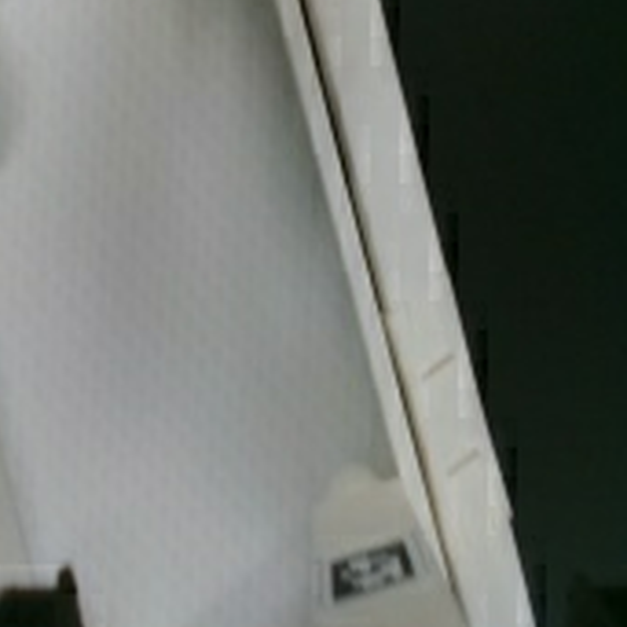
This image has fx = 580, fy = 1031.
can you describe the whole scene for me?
a smooth, pale grey surface fills most of the left side, with a slanted white edge running down beside it. near the bottom there's a whitish piece with a black and white square-patterned tag on it, and dark bits poke in at the bottom corners. everything to the right of the white edge is nearly black.

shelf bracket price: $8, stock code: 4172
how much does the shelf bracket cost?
$8

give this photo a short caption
pale grey surface with a white edge

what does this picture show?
it shows a close-up of a plain light grey surface bordered by a white strip, with a black and white marker near the bottom and a very dark area on the right.

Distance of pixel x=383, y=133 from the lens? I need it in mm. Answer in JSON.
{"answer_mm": 197}

